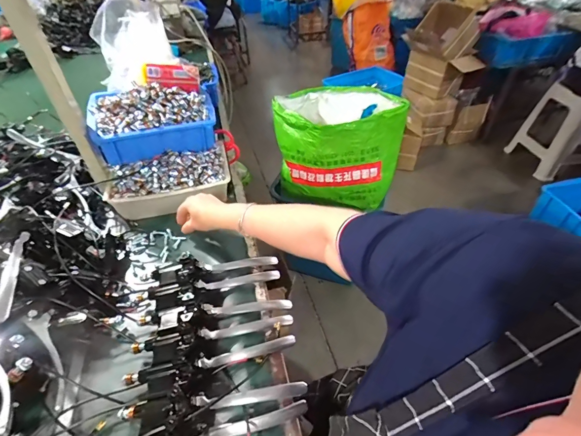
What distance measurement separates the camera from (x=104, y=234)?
2.020 feet

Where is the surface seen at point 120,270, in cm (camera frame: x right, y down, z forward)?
(-32.4, 10.0, 61.9)

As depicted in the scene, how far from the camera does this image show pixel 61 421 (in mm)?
420

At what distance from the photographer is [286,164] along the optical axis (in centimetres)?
110.1

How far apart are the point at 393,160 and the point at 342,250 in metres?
0.747

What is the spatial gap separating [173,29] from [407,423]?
5.902ft

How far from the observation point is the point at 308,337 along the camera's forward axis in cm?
127.4

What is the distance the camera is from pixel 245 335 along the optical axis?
19.60 inches

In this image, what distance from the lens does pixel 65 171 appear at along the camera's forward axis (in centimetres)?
71.2

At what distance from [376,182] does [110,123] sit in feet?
2.551

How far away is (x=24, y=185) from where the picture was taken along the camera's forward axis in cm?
66.2

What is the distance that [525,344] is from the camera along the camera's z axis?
0.203m

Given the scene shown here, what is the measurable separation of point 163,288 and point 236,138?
1837 mm

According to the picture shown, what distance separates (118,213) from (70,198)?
0.291ft

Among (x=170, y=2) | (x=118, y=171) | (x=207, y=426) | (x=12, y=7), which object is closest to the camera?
(x=207, y=426)

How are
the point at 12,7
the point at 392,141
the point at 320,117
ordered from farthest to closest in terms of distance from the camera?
the point at 320,117 > the point at 392,141 > the point at 12,7

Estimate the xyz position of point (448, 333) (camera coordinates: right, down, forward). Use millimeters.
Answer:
(117, 85, 240)

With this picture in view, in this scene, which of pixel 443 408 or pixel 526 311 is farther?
pixel 443 408

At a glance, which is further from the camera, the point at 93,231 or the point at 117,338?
the point at 93,231

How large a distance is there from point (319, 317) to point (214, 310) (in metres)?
0.901

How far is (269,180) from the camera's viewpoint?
2060 millimetres

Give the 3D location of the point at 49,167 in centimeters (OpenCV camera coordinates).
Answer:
(-54.3, -11.3, 73.4)

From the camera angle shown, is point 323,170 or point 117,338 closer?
point 117,338
